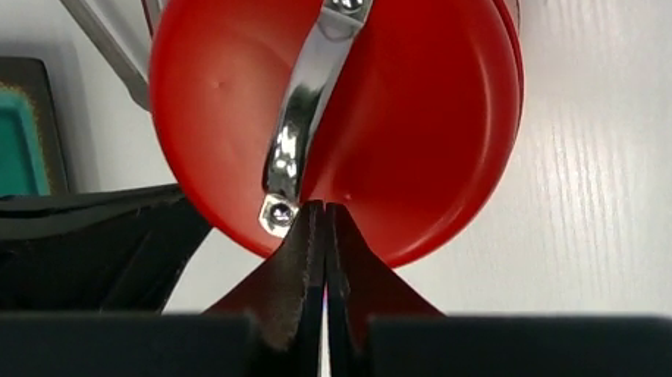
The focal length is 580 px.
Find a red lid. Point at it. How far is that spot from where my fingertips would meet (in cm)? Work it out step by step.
Where the fingertips would meet: at (324, 216), depth ≈ 14.9 cm
Red lid: at (415, 135), depth ≈ 14.8 cm
Forward = object depth − fingertip depth = 14.8 − 14.9 = -0.1 cm
Right of the fingertips ≈ 2.3 cm
Down from the fingertips ≈ -2.1 cm
Distance = √(forward² + right² + down²) = √((-0.1)² + 2.3² + (-2.1)²) = 3.1 cm
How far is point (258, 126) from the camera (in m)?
0.160
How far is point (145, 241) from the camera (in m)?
0.213
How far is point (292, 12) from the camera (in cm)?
14.7
